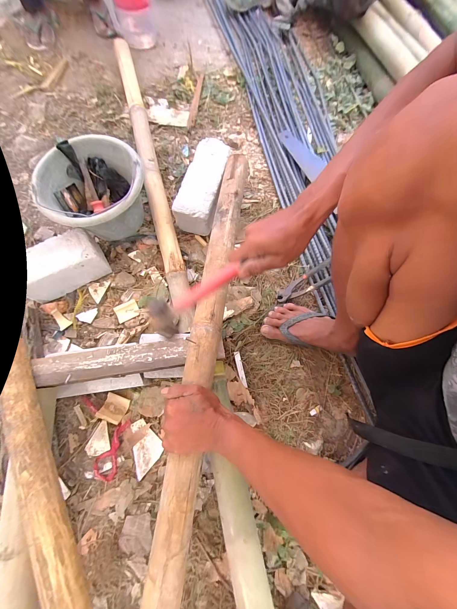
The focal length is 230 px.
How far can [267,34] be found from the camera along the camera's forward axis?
0.99 metres

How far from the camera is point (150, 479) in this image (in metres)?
0.52

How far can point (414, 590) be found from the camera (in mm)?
151

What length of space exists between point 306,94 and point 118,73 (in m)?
0.69

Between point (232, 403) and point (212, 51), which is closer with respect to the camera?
point (232, 403)

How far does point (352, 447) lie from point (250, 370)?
0.28 metres

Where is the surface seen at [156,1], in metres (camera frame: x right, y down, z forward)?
(-0.277, -1.157, 0.895)

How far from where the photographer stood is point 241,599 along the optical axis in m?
0.38

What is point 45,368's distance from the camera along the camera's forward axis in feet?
1.49

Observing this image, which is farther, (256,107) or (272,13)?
(272,13)

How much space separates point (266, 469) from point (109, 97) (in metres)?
1.18

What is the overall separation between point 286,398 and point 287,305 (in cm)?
22.6

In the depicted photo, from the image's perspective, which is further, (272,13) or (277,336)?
(272,13)

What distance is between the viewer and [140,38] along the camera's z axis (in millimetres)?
995

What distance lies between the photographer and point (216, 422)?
0.39 meters

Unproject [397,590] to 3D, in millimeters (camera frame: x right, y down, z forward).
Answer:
(113, 190, 156)

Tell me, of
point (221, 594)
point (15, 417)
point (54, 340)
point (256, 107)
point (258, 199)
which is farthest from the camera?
point (256, 107)

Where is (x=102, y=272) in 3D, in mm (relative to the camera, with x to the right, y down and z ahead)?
(-348, -90, 649)

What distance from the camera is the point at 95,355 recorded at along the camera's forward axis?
1.535ft

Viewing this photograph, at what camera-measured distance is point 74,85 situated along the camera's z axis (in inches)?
34.39

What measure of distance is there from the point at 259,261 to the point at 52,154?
61.0cm

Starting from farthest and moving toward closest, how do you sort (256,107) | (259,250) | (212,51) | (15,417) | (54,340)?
(212,51), (256,107), (54,340), (15,417), (259,250)

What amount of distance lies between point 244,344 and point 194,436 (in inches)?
10.61
